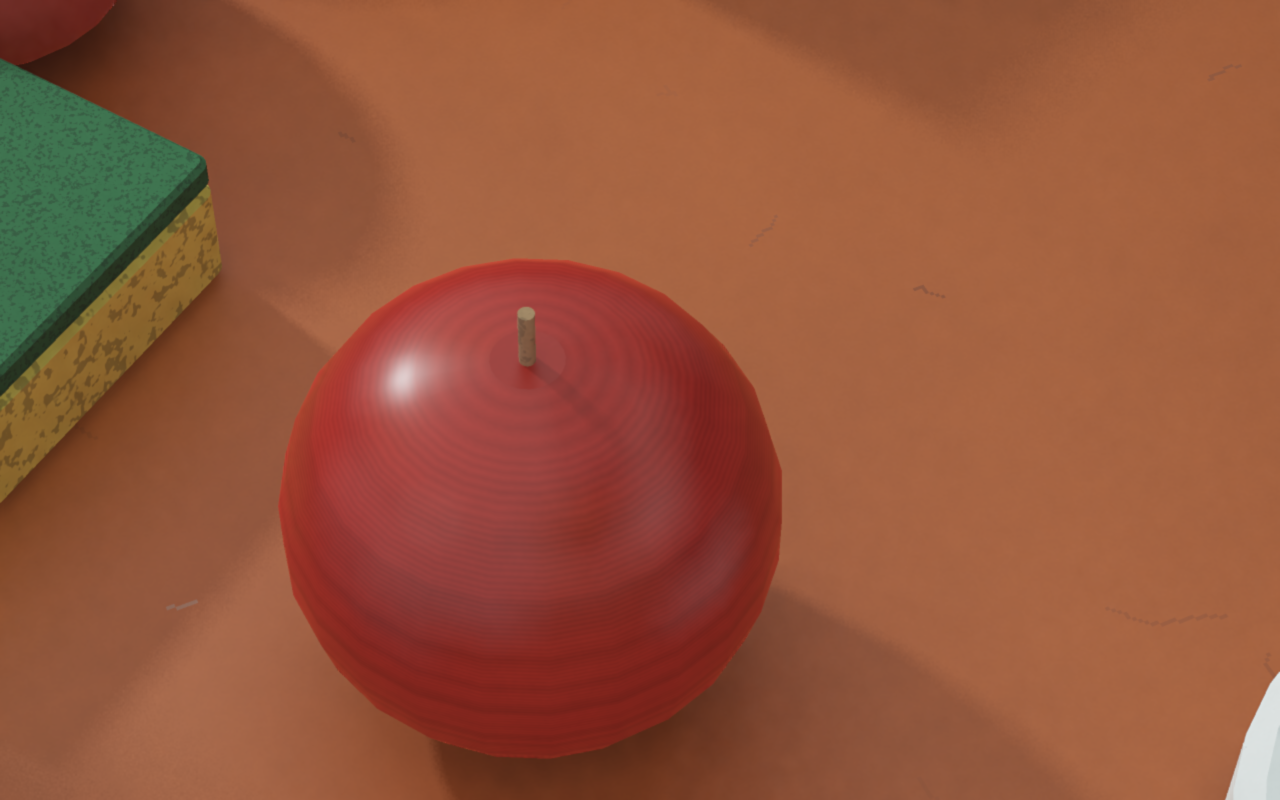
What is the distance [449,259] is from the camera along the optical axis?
0.53 meters

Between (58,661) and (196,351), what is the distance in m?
0.07

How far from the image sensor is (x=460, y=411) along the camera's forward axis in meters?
0.42

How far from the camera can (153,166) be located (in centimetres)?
50.1

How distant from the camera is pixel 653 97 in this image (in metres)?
0.55

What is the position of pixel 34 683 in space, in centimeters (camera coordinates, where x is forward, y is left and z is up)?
(47.0, 9.7, -4.6)

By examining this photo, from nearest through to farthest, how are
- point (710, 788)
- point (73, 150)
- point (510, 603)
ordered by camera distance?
point (510, 603), point (710, 788), point (73, 150)

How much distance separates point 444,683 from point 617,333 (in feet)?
0.19

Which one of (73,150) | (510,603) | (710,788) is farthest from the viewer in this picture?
(73,150)

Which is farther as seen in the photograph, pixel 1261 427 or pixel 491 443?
pixel 1261 427

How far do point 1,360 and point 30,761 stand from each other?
0.214 feet

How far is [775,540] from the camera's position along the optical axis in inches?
17.29

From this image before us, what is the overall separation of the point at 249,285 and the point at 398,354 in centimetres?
10.4

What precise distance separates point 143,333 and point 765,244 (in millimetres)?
113

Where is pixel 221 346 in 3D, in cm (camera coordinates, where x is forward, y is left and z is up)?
(51.5, 7.4, 0.9)

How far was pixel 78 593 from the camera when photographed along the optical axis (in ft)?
1.58

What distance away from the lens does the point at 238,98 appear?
55.3 centimetres

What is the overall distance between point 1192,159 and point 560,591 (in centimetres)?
19.0

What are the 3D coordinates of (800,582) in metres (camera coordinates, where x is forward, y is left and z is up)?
(0.484, -0.027, -0.030)

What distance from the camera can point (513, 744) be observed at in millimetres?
433

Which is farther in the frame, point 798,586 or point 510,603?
point 798,586

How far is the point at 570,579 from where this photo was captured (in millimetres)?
412
